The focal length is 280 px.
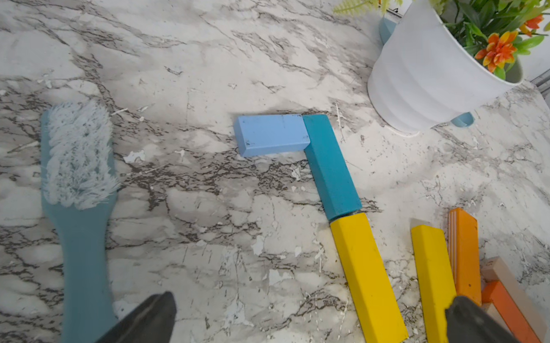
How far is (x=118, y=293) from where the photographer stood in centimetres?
17.6

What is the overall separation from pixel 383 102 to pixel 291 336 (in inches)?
9.10

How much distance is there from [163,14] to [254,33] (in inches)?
3.39

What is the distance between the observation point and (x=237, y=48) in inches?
11.00

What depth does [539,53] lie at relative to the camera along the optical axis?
55.2cm

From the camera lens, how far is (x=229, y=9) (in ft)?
0.972

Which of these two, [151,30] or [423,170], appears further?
[423,170]

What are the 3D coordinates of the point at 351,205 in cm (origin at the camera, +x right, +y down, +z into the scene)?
(6.6, 2.6, 23.8)

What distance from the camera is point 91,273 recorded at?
17.1cm

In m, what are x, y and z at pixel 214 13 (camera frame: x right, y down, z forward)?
(-0.060, -0.151, 0.285)

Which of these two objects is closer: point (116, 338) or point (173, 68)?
point (116, 338)

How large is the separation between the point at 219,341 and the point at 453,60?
0.262 metres

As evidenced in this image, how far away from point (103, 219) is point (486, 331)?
0.617ft

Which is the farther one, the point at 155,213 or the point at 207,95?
the point at 207,95

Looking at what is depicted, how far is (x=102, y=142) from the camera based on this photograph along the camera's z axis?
0.613 feet

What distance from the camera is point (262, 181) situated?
0.767 ft

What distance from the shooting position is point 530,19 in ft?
0.656

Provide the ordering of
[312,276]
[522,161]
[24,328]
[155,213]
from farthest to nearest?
[522,161]
[312,276]
[155,213]
[24,328]

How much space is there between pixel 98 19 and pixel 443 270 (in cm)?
35.1

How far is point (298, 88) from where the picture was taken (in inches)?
11.39

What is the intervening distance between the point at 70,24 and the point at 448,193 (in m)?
0.388

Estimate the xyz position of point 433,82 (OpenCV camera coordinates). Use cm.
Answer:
(14.8, -7.8, 24.5)

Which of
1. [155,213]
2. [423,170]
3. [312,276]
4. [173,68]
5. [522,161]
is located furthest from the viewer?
[522,161]
